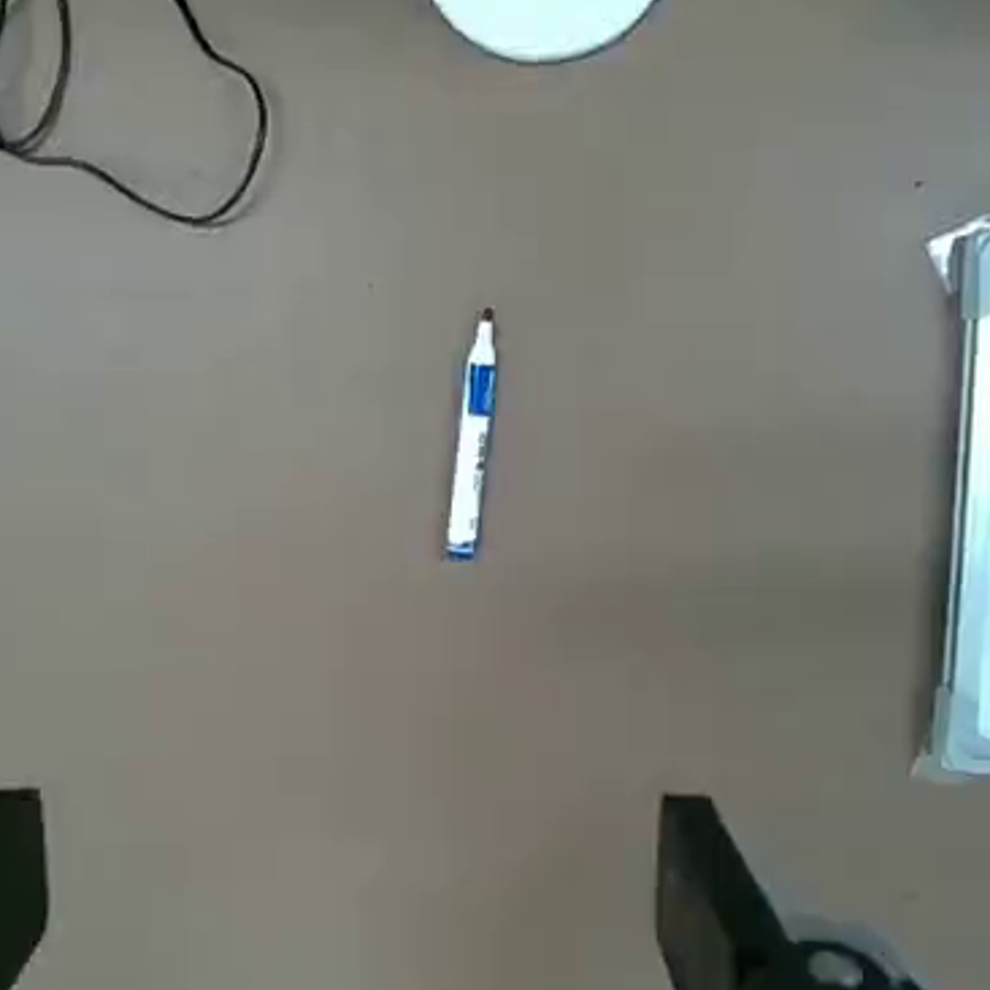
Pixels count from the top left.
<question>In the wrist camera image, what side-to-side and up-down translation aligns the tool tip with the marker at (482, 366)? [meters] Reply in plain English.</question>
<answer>Lining up the fingers on the marker at (482, 366) means moving them 0.039 m to the right and 0.053 m up.</answer>
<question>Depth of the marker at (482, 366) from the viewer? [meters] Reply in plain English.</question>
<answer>The marker at (482, 366) sits 0.573 m from the camera.</answer>
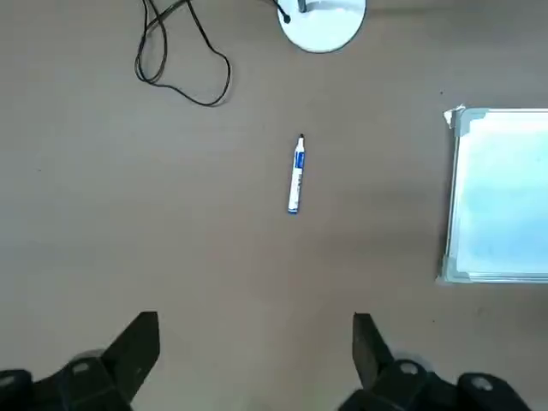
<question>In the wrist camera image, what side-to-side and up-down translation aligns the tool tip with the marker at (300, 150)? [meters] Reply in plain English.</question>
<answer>Lining up the fingers on the marker at (300, 150) means moving them 0.043 m to the right and 0.100 m up.</answer>
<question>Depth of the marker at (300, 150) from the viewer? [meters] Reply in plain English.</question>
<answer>The marker at (300, 150) sits 0.564 m from the camera.</answer>
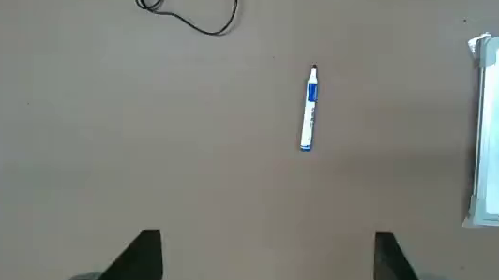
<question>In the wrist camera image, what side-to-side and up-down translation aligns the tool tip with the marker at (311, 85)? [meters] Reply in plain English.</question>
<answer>Lining up the fingers on the marker at (311, 85) means moving them 0.036 m to the right and 0.050 m up.</answer>
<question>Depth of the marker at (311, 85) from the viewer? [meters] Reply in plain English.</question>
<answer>The marker at (311, 85) sits 0.569 m from the camera.</answer>
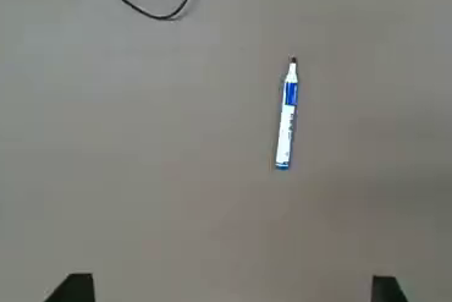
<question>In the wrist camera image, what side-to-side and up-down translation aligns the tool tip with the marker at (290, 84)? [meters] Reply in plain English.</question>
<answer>Lining up the fingers on the marker at (290, 84) means moving them 0.036 m to the right and 0.050 m up.</answer>
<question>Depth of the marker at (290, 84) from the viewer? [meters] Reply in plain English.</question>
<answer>The marker at (290, 84) sits 0.577 m from the camera.</answer>
